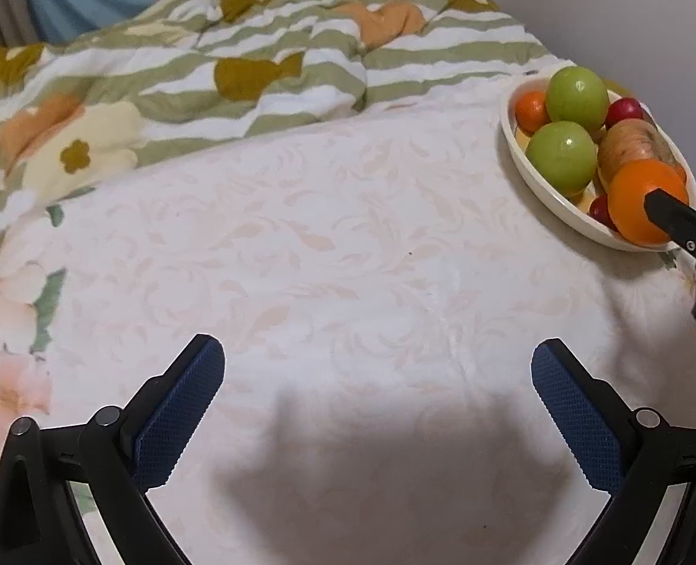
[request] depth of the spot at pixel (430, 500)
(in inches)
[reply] 6.2
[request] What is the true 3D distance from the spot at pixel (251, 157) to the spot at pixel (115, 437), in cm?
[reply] 23.7
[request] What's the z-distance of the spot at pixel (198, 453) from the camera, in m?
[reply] 0.171
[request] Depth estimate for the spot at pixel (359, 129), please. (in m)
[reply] 0.273
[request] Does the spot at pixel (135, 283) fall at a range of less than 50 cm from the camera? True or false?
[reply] true
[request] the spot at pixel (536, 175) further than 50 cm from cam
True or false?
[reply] false
